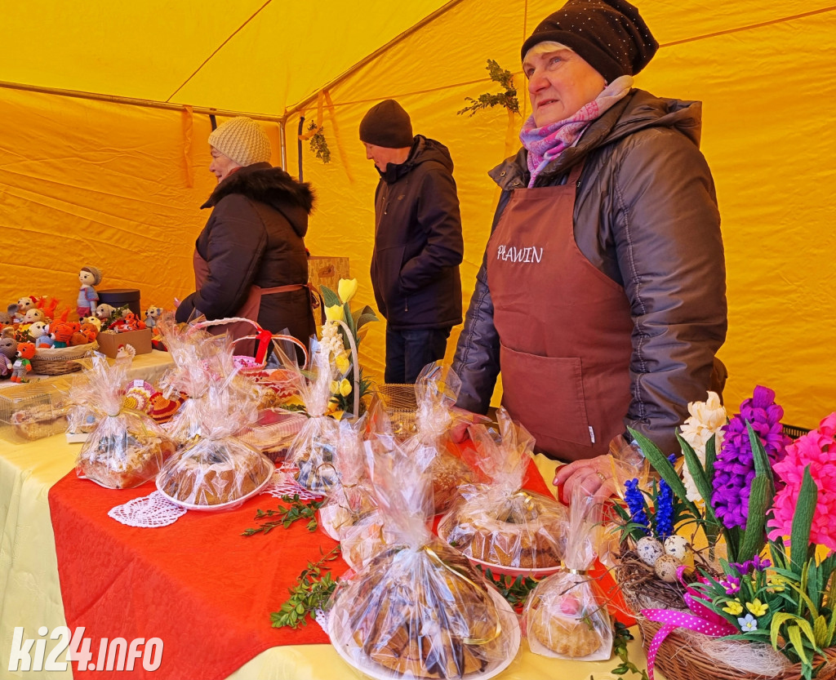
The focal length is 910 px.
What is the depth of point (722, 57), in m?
3.33
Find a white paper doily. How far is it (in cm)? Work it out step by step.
Position in the image: (147, 512)
Edges: (108, 513), (185, 510)
Apparent size = √((185 − 108)² + (513 − 510)²) = 77 px
Real size ≈ 15.5 cm
Depth = focal length × real size / apparent size = 910 × 15.5 / 77 = 183.2 cm
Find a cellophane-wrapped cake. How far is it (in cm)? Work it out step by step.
Position in the image: (418, 595)
Edges: (370, 447), (446, 677)
Apparent size = √((446 − 370)² + (677 − 447)²) = 242 px
Real size ≈ 37.0 cm
Depth = focal length × real size / apparent size = 910 × 37.0 / 242 = 139.1 cm
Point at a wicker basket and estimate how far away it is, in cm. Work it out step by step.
Position in the image: (60, 359)
Edges: (32, 367), (98, 347)
Apparent size = √((98 − 32)² + (367 − 347)²) = 69 px
Real size ≈ 22.6 cm
Depth = focal length × real size / apparent size = 910 × 22.6 / 69 = 298.1 cm
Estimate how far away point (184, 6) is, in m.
4.00
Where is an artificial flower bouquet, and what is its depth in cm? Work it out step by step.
Position in the image: (345, 345)
Edges: (342, 278), (350, 412)
Apparent size = √((350 − 342)² + (412 − 278)²) = 134 px
Real size ≈ 30.3 cm
Depth = focal length × real size / apparent size = 910 × 30.3 / 134 = 205.8 cm
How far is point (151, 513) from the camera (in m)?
1.80
